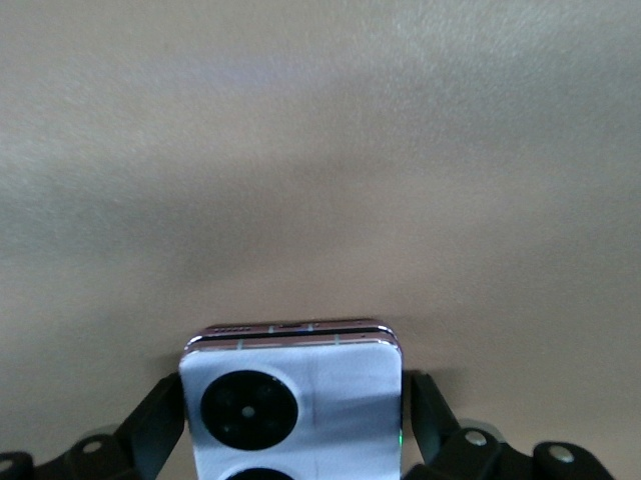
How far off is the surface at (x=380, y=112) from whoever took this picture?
roughly 12.5 cm
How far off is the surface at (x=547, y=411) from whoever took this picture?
roughly 15.9 cm
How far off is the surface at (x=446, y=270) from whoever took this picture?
roughly 14.1 cm
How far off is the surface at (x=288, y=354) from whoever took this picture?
roughly 12.9 cm
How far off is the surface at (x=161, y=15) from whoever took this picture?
roughly 11.6 cm
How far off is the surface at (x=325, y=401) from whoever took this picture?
roughly 13.3 cm
